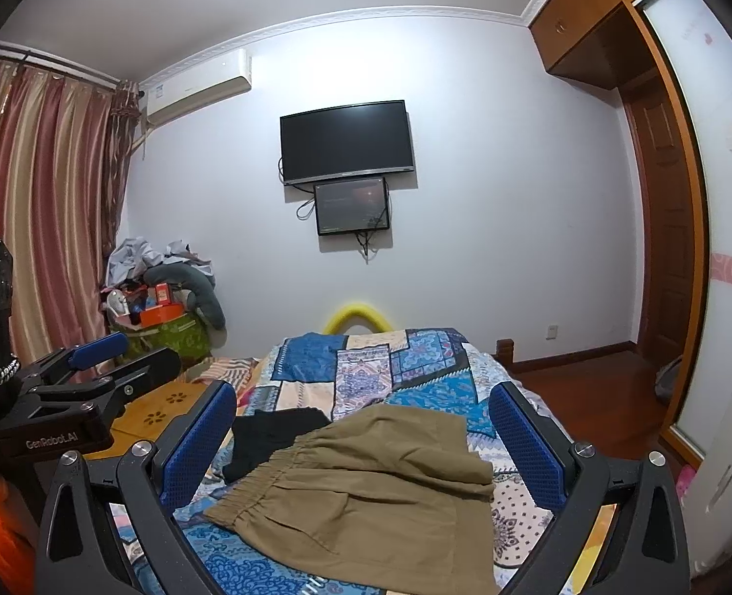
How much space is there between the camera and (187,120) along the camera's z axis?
5.193 ft

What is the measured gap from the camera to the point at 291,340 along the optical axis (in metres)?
1.05

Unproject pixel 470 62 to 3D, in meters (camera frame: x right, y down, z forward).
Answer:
(0.666, -1.490, 1.399)

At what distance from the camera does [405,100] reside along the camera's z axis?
149.3cm

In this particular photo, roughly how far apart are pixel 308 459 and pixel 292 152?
1572 millimetres

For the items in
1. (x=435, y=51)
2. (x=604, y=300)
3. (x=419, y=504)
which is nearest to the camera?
(x=419, y=504)

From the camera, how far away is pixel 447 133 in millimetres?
1519

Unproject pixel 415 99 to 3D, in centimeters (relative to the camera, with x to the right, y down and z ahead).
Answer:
(29.2, -116.0, 148.6)

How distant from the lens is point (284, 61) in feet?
4.81

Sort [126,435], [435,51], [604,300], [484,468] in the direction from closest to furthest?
[484,468] → [126,435] → [435,51] → [604,300]

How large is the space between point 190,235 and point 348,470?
1.86m

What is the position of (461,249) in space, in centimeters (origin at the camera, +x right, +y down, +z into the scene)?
(54.0, -27.6, 164.7)

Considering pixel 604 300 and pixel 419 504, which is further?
pixel 604 300

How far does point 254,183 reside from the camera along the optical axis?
164.8 cm

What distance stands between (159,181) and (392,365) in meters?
2.03

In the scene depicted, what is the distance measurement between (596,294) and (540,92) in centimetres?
141.7

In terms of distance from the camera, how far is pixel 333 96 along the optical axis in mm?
1509

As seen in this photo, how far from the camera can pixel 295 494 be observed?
0.33 m

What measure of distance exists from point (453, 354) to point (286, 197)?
132.0 centimetres

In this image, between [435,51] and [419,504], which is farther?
[435,51]

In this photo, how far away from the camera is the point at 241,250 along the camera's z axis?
5.675ft

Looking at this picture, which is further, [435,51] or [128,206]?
[128,206]

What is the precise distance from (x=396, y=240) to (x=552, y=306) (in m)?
1.10
